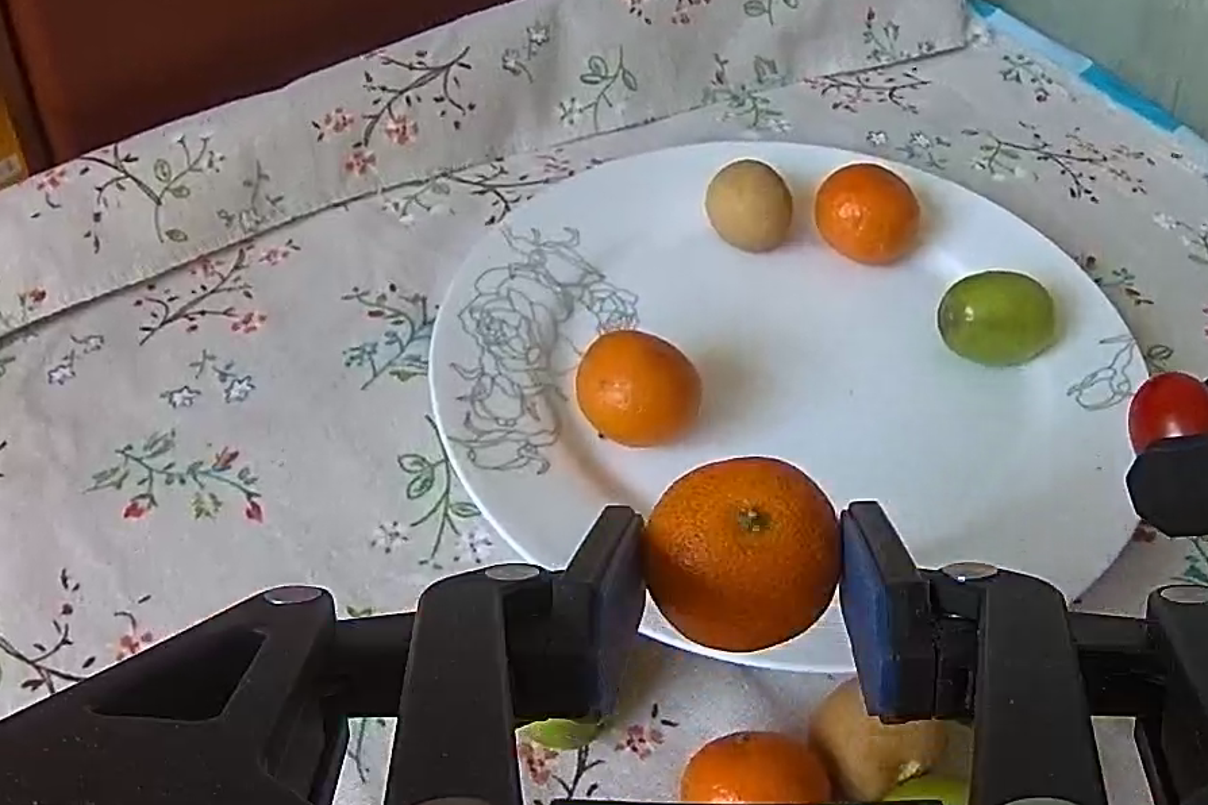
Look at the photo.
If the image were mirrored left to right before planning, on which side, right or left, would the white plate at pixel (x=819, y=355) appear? left
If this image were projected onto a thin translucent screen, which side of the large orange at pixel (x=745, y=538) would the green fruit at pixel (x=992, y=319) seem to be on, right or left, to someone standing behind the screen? left
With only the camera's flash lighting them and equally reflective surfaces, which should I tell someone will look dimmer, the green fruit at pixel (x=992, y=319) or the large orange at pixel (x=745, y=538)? the green fruit
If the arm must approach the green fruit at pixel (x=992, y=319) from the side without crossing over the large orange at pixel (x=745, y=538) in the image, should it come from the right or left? right
